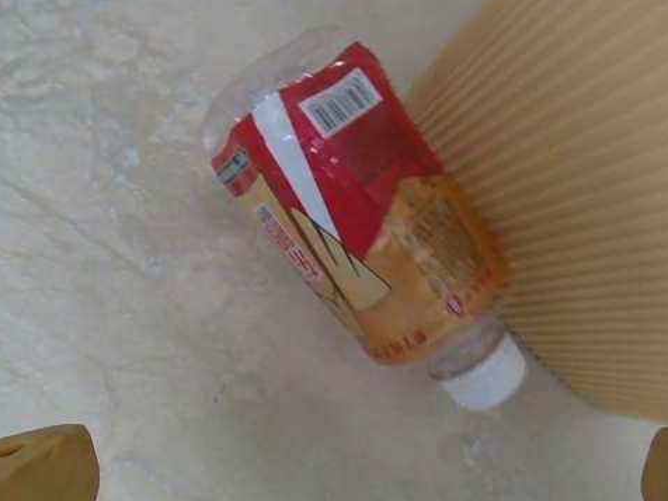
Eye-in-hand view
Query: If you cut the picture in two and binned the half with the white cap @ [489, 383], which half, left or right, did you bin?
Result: Right
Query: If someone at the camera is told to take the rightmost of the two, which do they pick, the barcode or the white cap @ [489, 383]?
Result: The white cap
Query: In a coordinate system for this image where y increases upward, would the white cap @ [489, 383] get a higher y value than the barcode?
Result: No
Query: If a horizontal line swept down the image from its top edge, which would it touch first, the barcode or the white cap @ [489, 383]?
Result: The barcode
